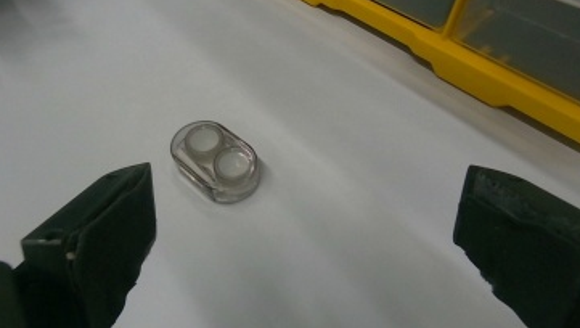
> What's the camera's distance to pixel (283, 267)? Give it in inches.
That's 7.8 in.
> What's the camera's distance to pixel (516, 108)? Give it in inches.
That's 10.0 in.
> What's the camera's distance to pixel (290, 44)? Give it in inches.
That's 12.5 in.
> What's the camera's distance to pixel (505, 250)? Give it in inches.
That's 3.1 in.
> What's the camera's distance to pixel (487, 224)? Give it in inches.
That's 3.3 in.
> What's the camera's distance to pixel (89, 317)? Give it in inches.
That's 2.4 in.
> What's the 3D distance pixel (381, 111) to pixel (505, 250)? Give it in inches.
Just about 7.9 in.
